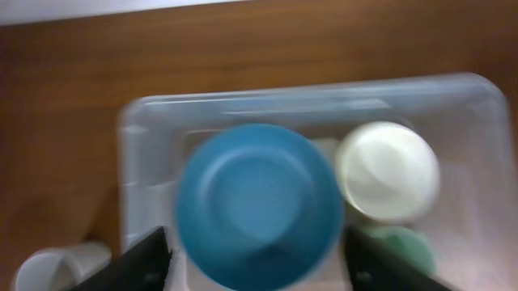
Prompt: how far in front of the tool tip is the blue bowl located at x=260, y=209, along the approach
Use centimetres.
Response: 21.7 cm

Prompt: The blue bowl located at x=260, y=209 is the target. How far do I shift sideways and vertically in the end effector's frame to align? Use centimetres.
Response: right by 0.1 cm, down by 16.7 cm

